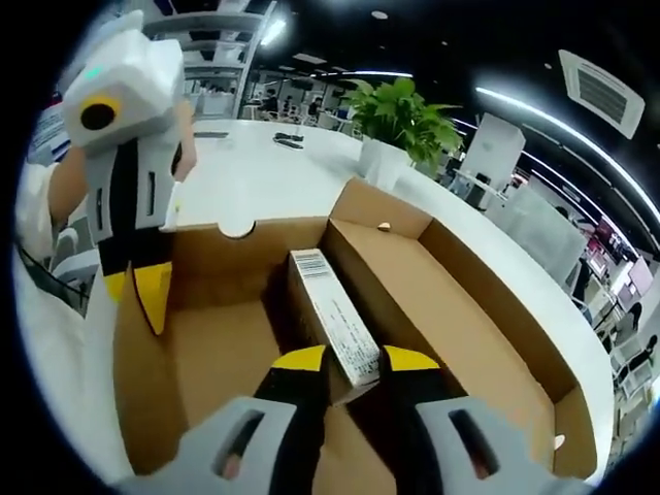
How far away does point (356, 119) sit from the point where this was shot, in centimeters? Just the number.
57.0

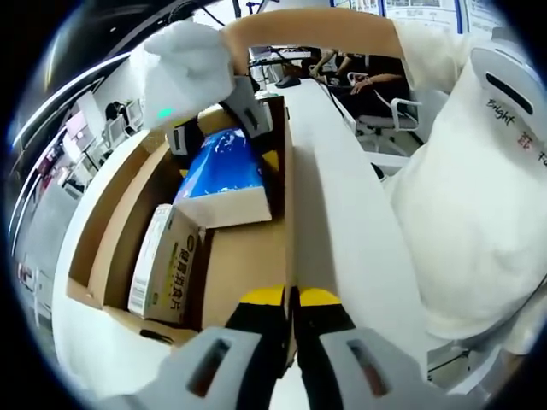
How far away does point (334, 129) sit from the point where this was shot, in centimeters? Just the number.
31.9

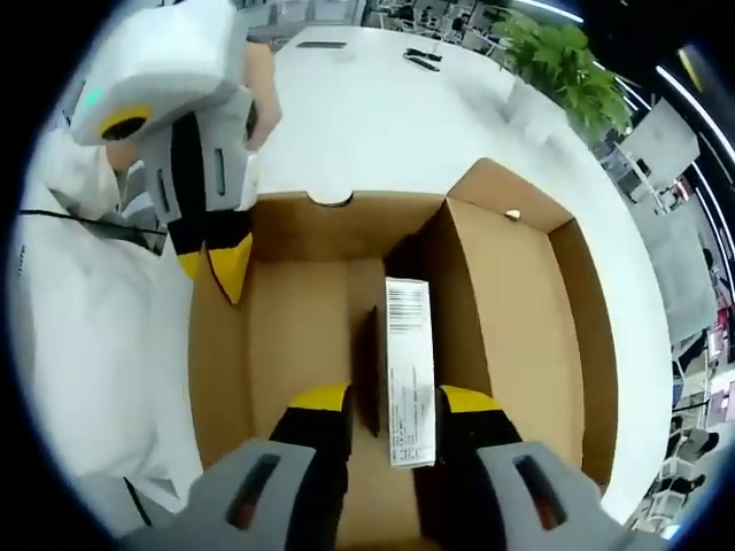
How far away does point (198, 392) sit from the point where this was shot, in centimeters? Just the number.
8.5

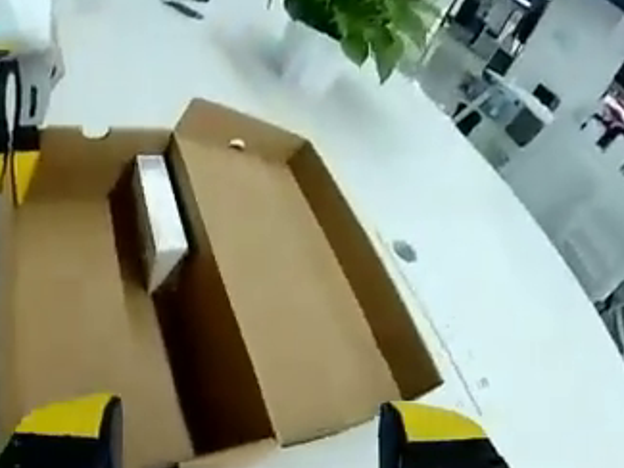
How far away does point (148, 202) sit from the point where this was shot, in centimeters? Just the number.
31.9

